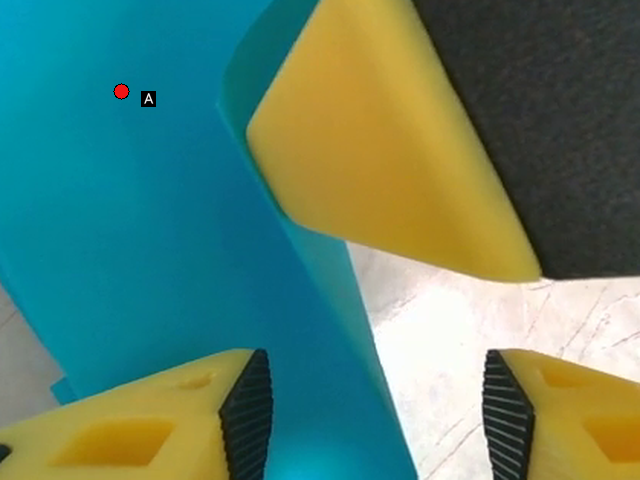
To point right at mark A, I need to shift 41 mm to the left and 39 mm up.
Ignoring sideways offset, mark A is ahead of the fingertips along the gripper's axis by 23 mm.
